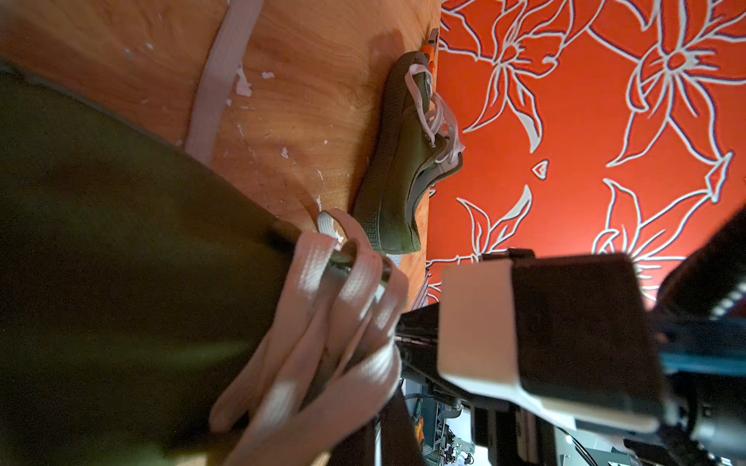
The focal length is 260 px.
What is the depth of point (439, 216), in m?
0.75
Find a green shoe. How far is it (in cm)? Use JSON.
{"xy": [418, 148], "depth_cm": 28.0}
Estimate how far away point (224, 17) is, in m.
0.13
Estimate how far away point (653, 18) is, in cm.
51.0
